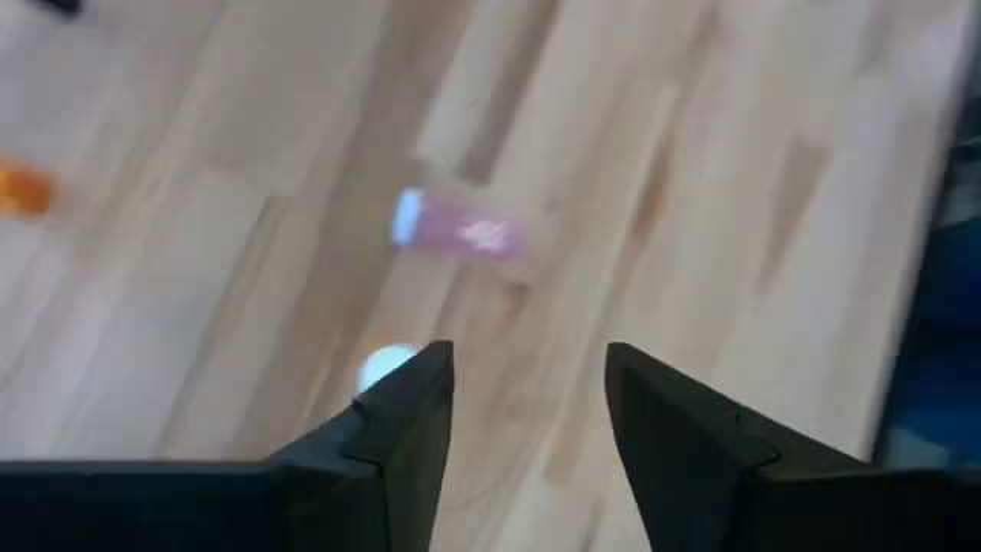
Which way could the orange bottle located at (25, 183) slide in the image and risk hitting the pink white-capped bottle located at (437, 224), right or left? right
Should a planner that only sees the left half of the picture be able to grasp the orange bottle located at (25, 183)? yes
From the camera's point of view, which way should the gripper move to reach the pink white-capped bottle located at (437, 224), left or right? left
